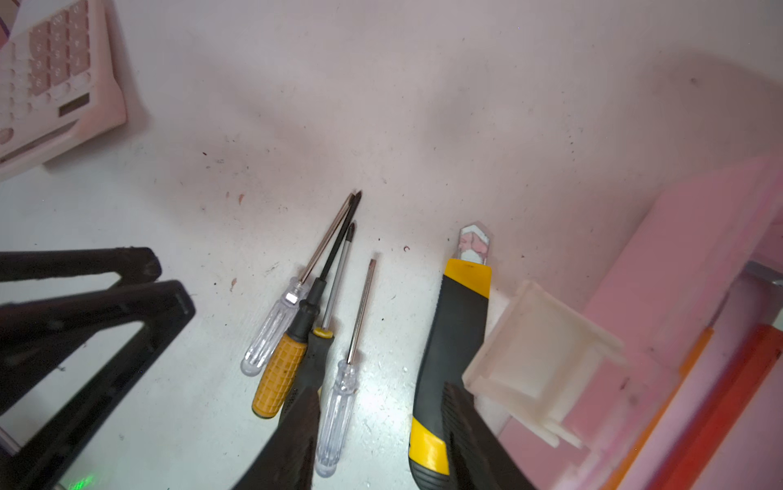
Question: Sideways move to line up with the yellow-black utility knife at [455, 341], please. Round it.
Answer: Maybe 5 centimeters to the right.

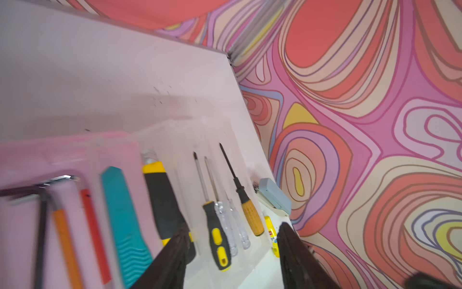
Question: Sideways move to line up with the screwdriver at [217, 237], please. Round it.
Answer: Maybe 2 centimeters to the left.

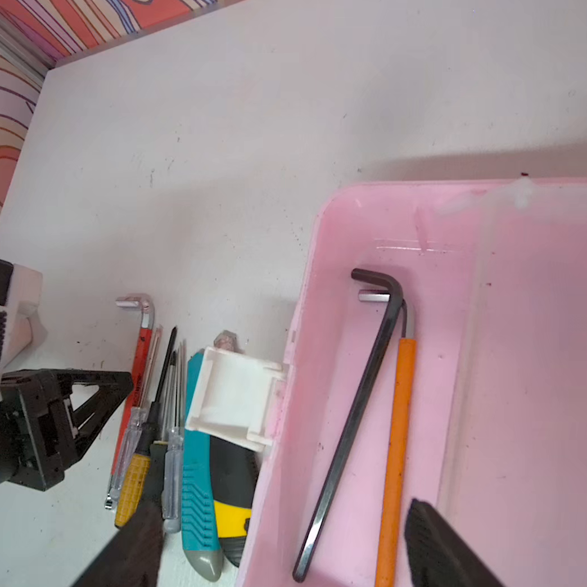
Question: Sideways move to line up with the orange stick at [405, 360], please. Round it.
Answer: Maybe 9 centimeters to the right.

